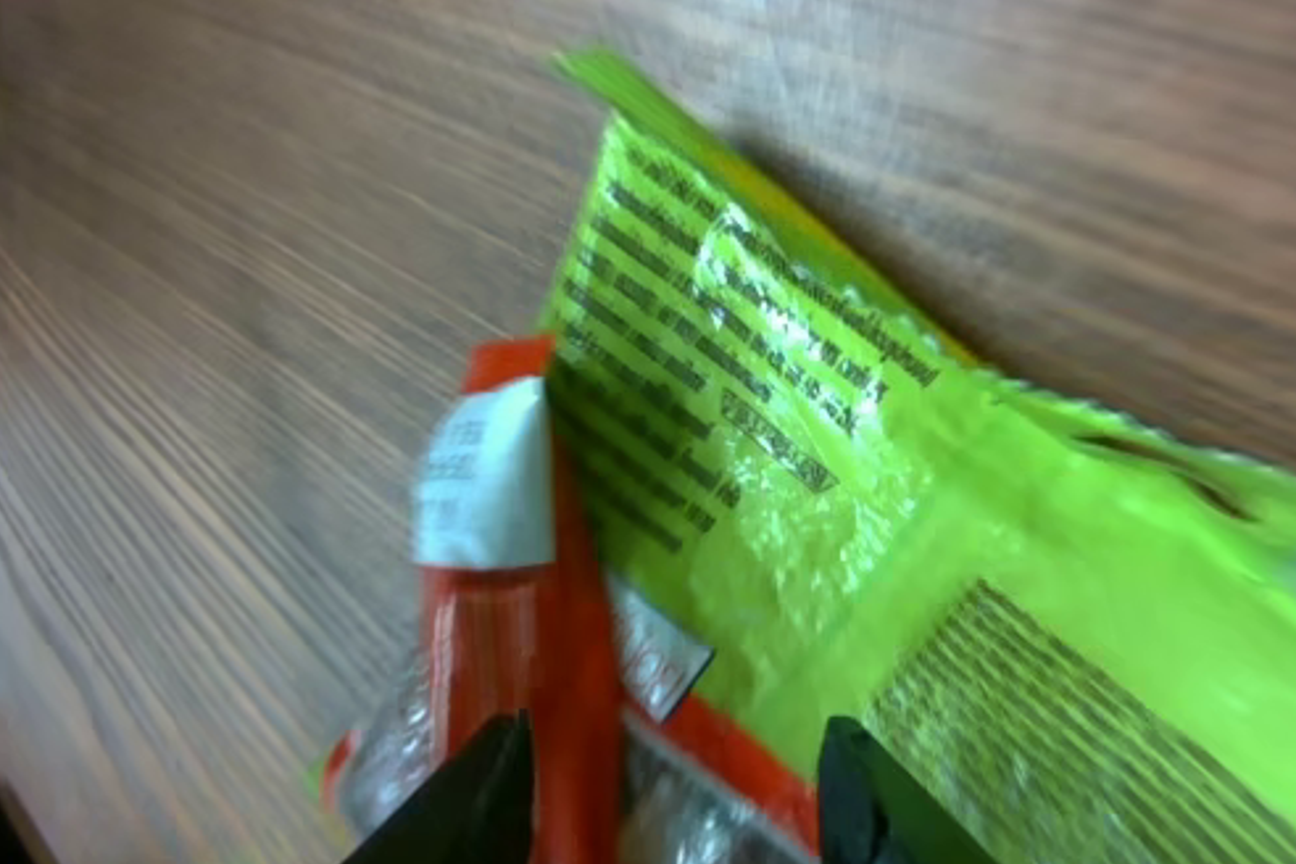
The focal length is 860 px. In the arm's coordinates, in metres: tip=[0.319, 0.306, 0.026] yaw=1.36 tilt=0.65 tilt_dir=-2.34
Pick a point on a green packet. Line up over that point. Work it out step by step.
Green packet: at (1176, 657)
Where the gripper would land: (762, 693)
Gap right in the picture ≈ 0.047 m
Gap up in the picture ≈ 0.012 m
Picture right, in the arm's axes = (cos(yaw), sin(yaw)) = (cos(1.36), sin(1.36)) = (0.209, 0.978)
Picture up, in the arm's axes = (-sin(yaw), cos(yaw)) = (-0.978, 0.209)
Move = gap right * picture right + gap up * picture up = 0.047 * (0.209, 0.978) + 0.012 * (-0.978, 0.209) = (-0.002, 0.048) m
Goal = tip + move = (0.319, 0.306) + (-0.002, 0.048) = (0.317, 0.354) m
Distance to move = sqrt((-0.002)^2 + 0.048^2) = 0.048 m
Lined up already (within 0.02 m)? 0.048 >= 0.02, so no
